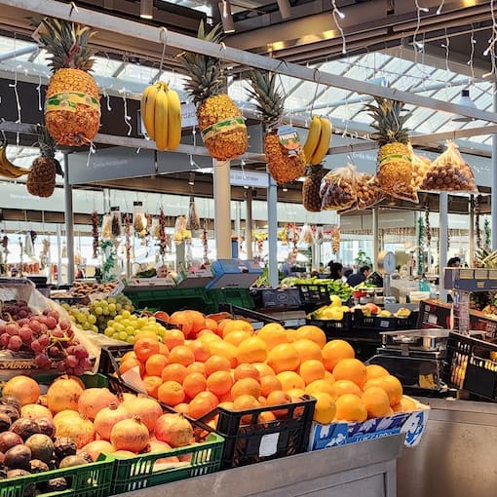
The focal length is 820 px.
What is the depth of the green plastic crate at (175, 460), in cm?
214.6
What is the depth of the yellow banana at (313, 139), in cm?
578.1
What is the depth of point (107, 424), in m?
2.34
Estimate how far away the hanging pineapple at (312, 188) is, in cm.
683.6
